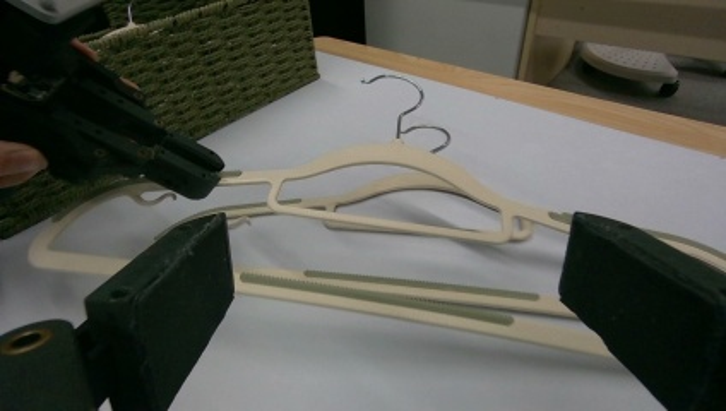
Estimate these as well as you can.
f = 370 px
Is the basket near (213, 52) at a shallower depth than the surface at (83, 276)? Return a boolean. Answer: False
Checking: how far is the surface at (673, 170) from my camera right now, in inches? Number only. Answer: 11.7
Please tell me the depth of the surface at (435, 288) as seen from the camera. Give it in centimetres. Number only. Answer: 22.9
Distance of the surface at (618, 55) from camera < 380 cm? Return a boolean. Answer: True
